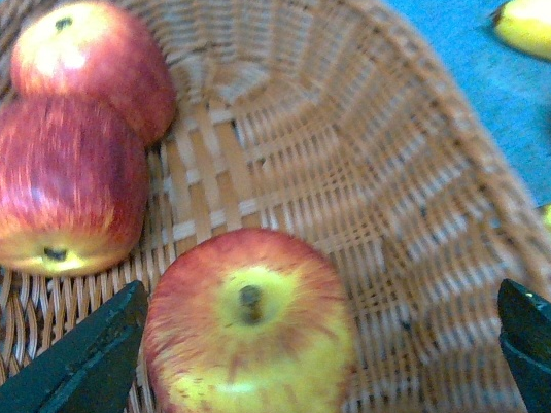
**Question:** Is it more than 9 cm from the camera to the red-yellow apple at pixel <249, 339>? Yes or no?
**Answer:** yes

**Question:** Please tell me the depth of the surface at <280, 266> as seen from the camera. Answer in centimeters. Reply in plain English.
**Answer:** Measured from the camera, the surface at <280, 266> is 13.4 cm away.

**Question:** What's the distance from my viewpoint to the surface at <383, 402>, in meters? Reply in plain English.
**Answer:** The z-distance from the camera to the surface at <383, 402> is 0.172 m.

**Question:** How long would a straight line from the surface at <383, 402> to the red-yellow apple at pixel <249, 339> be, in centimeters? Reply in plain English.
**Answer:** The distance of the surface at <383, 402> from the red-yellow apple at pixel <249, 339> is about 8.5 cm.

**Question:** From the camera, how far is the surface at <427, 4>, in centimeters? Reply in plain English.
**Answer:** Measured from the camera, the surface at <427, 4> is 32.4 cm away.

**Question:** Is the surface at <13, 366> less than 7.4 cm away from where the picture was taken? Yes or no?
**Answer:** no

